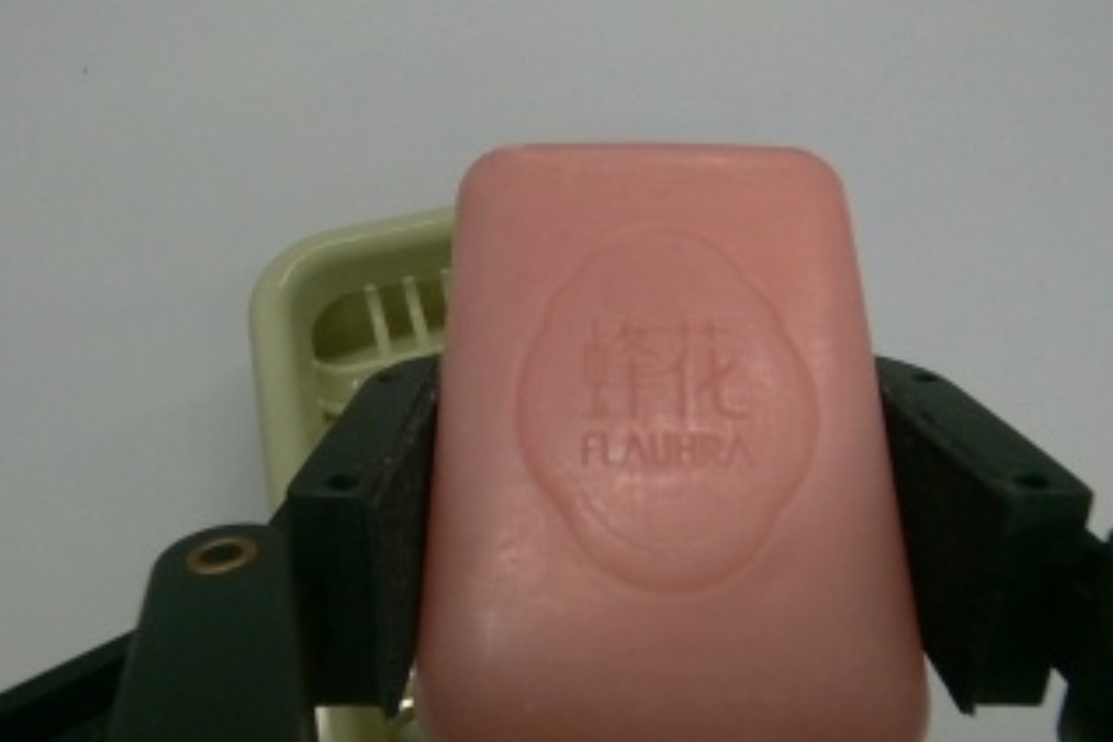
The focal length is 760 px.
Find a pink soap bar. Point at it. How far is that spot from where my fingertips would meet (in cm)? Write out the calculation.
Where the fingertips would meet: pixel (632, 418), depth: about 11.4 cm
Pink soap bar: pixel (666, 638), depth: about 6.6 cm
Ahead = object depth - fingertip depth = 6.6 - 11.4 = -4.8 cm
Right of the fingertips: about -0.1 cm
Down from the fingertips: about 1.6 cm
Distance = sqrt(ahead^2 + right^2 + down^2) = sqrt((-4.8)^2 + (-0.1)^2 + 1.6^2) = 5.1 cm
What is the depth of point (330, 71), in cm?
23.7
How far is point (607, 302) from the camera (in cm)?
7.8
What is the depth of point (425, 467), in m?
0.077
